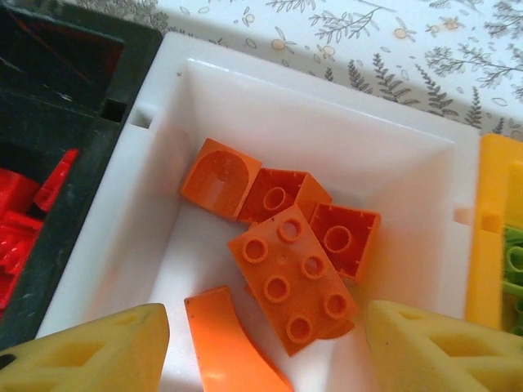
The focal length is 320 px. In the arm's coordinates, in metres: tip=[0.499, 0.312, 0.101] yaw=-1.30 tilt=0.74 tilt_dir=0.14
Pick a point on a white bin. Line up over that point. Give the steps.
White bin: pixel (310, 90)
Spot straight below the gripper: (260, 312)
Offset right in the image ≈ 0.017 m
Offset up in the image ≈ 0.076 m
Image right, in the arm's axes = (cos(yaw), sin(yaw)) = (cos(-1.30), sin(-1.30)) = (0.267, -0.964)
Image up, in the arm's axes = (-sin(yaw), cos(yaw)) = (0.964, 0.267)
Move = offset right × image right + offset up × image up = 0.017 × (0.267, -0.964) + 0.076 × (0.964, 0.267) = (0.078, 0.004) m
Target = tip + move = (0.499, 0.312) + (0.078, 0.004) = (0.577, 0.316) m
Distance to move = √(0.078² + 0.004²) = 0.078 m
Already lined up (within 0.02 m)? 0.078 ≥ 0.02, so no
